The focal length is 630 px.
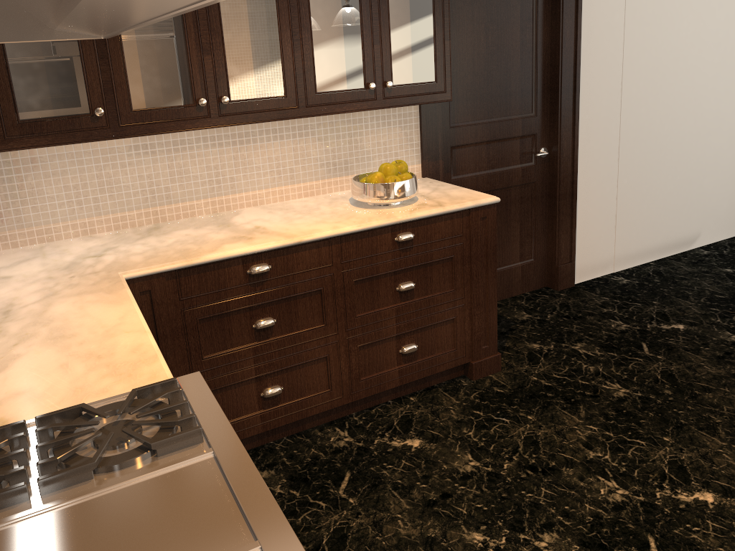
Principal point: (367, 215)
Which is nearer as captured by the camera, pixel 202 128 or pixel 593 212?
pixel 202 128

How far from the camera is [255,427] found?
8.62 feet

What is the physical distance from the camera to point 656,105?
4.27 metres

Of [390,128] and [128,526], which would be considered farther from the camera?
[390,128]

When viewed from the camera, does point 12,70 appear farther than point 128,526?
Yes

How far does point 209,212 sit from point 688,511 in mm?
2262

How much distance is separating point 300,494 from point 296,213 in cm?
118

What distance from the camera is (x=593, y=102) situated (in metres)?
4.00

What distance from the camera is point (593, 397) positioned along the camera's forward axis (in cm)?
293

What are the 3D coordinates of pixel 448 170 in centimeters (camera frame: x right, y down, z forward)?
(47, -26, 367)

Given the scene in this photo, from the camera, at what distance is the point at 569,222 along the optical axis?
410cm

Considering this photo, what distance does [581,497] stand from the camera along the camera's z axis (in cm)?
230

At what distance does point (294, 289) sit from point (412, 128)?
1.24 m

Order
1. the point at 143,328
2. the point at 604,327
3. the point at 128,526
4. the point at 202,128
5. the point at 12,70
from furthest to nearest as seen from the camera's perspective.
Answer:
the point at 604,327 > the point at 202,128 > the point at 12,70 > the point at 143,328 > the point at 128,526

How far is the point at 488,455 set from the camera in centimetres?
256

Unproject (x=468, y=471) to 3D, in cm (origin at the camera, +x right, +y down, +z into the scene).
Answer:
(39, 100, 248)

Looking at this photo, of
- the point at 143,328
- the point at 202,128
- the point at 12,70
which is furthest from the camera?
the point at 202,128

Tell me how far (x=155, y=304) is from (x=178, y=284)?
107mm

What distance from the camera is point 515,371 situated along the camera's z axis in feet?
10.5

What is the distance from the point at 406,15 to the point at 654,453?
2.13m

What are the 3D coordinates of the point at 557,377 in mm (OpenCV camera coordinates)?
(932, 796, 3109)

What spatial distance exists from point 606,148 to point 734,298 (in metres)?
1.19

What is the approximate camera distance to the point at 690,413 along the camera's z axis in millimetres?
2755
